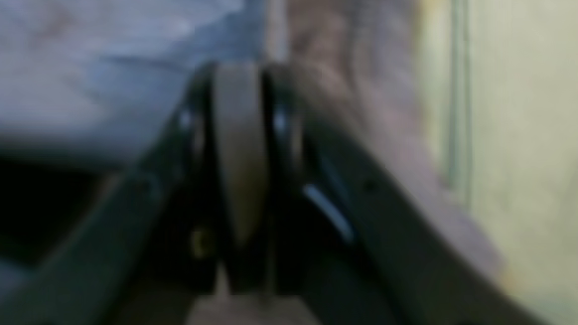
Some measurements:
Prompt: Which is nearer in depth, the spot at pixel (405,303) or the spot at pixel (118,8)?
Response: The spot at pixel (405,303) is closer to the camera.

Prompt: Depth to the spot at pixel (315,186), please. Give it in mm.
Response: 89 mm, roughly.

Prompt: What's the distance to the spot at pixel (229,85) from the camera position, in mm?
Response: About 102 mm.

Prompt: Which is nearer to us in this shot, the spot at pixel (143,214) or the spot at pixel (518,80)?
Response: The nearer one is the spot at pixel (143,214).

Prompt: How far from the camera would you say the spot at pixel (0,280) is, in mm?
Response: 175 mm from the camera.

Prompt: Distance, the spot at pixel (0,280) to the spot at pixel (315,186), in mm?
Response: They're about 136 mm apart.

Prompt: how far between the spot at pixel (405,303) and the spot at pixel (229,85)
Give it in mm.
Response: That's roughly 56 mm.

